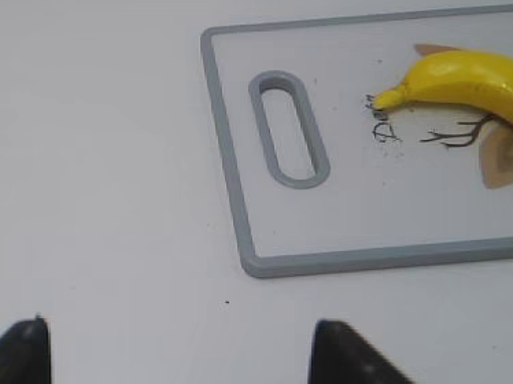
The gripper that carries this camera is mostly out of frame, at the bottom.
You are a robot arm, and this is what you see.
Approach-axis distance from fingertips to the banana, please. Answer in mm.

Roughly 331 millimetres.

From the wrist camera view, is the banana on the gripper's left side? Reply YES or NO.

NO.

